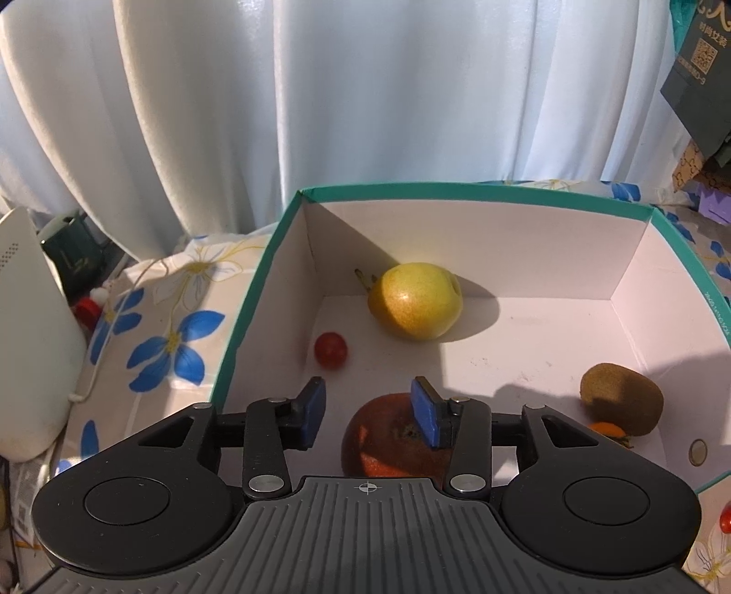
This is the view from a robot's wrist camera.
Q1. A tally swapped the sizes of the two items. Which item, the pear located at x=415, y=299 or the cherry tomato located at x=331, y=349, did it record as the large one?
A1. The cherry tomato.

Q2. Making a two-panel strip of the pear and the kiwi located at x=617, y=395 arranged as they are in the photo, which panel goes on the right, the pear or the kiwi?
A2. The kiwi.

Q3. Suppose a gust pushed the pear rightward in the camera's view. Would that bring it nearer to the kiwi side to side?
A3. Yes.

